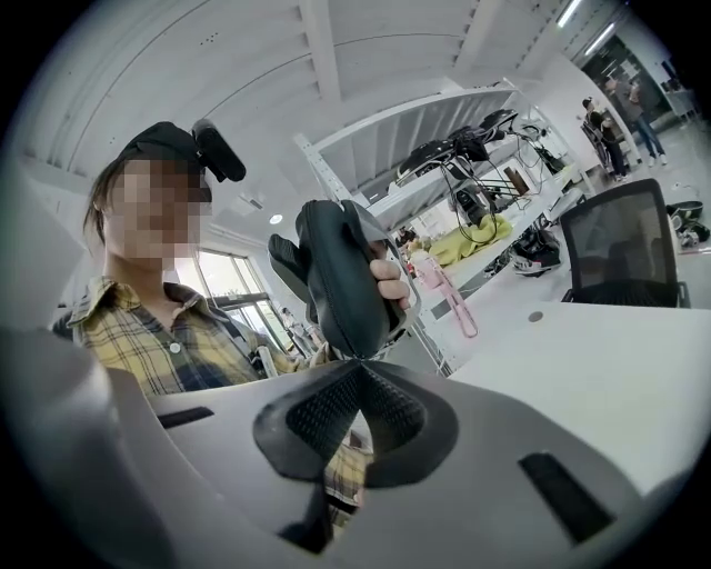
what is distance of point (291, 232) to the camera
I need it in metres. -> Approx. 4.64 metres.
